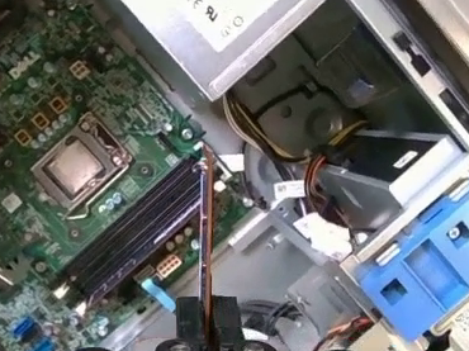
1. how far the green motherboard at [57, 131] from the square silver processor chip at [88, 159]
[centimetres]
3.2 cm.
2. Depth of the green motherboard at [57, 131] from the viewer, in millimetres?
388 mm.
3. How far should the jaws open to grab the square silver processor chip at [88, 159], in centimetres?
6.7 cm.
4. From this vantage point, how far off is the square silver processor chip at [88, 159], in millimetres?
387 mm.
